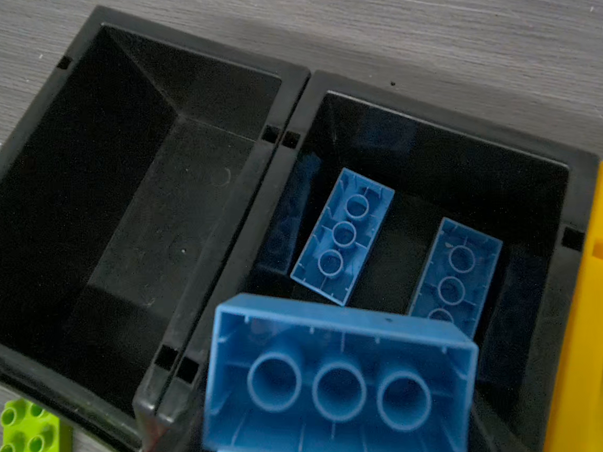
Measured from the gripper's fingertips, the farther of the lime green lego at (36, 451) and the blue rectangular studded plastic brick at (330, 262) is the lime green lego.
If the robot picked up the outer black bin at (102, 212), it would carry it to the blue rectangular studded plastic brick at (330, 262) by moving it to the right in the frame.
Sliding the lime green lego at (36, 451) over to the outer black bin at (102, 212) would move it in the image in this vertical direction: up.
